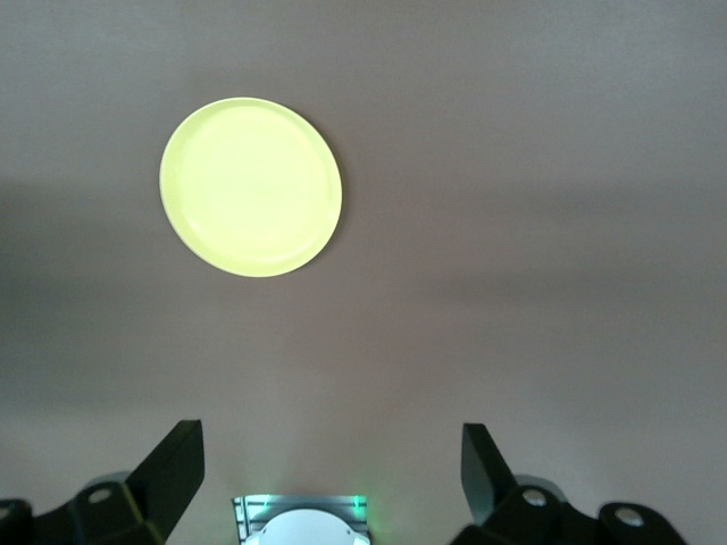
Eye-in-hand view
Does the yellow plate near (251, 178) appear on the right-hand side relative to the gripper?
No
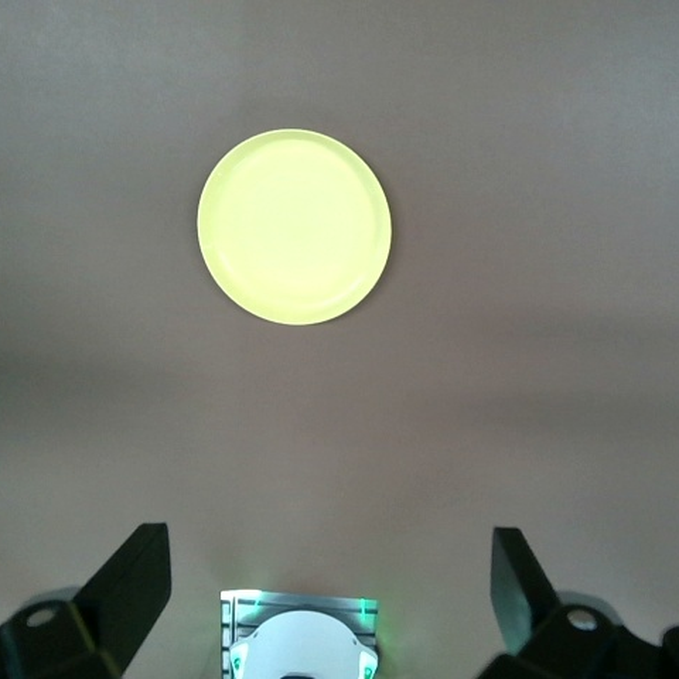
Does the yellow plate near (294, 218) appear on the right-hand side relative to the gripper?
No
